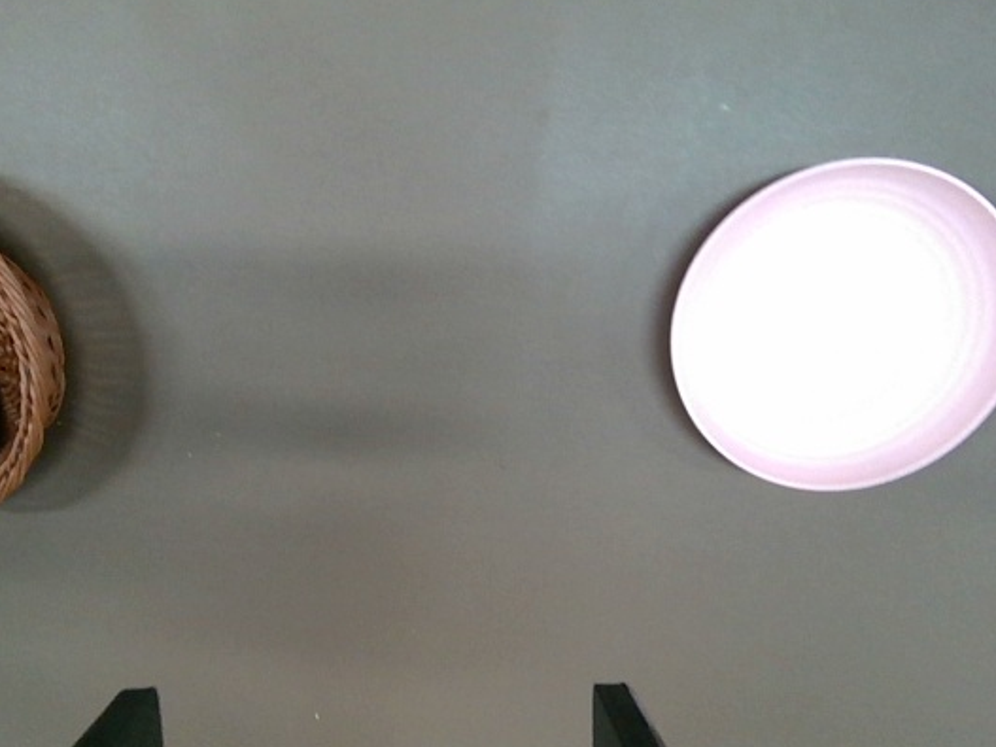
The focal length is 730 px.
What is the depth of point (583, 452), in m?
0.500
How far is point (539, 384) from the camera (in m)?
0.491
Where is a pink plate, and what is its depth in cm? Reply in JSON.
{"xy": [847, 335], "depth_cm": 44.6}
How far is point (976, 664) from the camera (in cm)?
50.0
